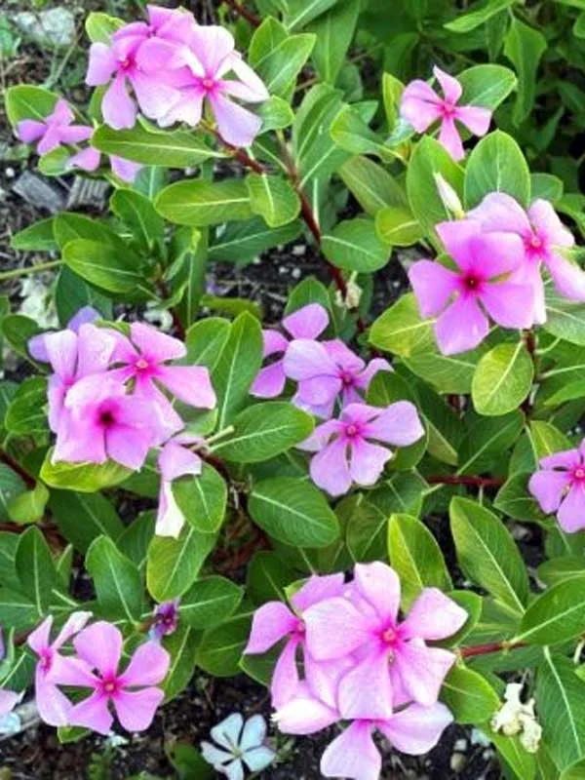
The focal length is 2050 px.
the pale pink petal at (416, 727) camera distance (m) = 0.584
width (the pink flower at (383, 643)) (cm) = 4.3
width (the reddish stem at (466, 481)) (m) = 0.003
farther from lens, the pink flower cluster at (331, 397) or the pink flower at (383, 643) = pink flower cluster
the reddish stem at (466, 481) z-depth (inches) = 29.4
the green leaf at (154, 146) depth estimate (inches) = 27.3
